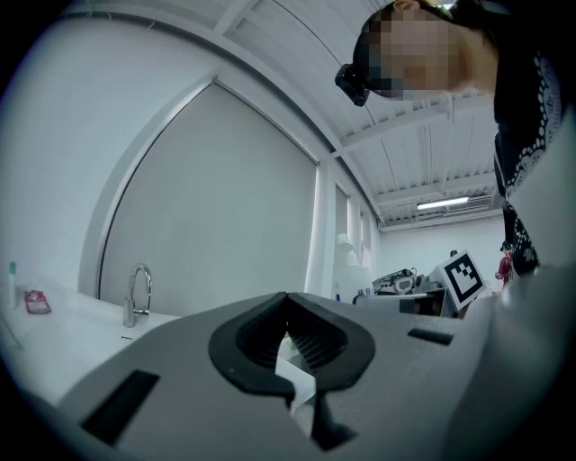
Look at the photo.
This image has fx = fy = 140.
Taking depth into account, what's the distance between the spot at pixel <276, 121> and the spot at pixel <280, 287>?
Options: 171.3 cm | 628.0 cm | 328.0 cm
171.3 cm
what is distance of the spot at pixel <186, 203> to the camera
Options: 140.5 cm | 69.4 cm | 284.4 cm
69.4 cm
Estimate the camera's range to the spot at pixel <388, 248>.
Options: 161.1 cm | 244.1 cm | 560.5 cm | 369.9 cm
369.9 cm
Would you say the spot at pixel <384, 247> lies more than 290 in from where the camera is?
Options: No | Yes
No
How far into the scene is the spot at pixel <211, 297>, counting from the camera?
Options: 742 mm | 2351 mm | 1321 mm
742 mm
